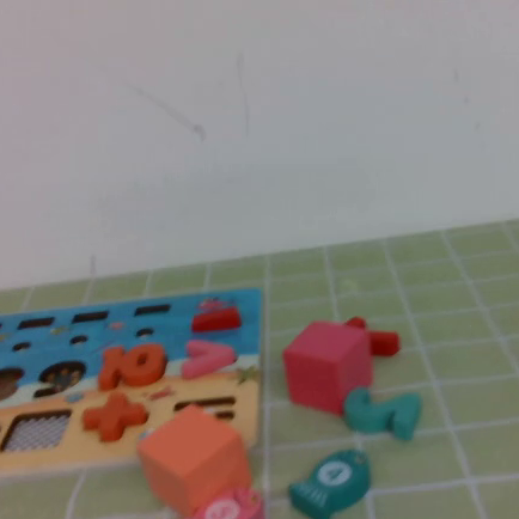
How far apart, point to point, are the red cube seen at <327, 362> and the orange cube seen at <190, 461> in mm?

97 millimetres

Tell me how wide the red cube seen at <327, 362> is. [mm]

51 millimetres

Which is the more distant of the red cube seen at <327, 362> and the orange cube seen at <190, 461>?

The red cube

